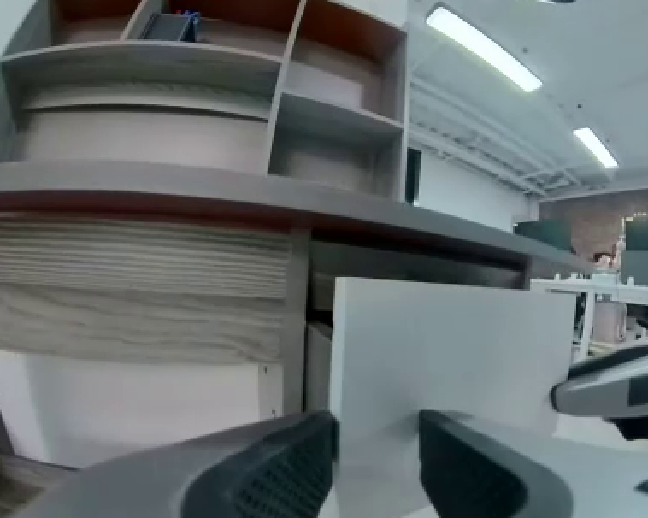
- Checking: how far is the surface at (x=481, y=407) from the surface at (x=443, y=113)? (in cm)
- 257.1 centimetres
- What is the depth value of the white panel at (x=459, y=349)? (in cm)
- 10.5 centimetres
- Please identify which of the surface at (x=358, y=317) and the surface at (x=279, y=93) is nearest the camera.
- the surface at (x=358, y=317)
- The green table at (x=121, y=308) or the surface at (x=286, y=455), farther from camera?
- no green table visible
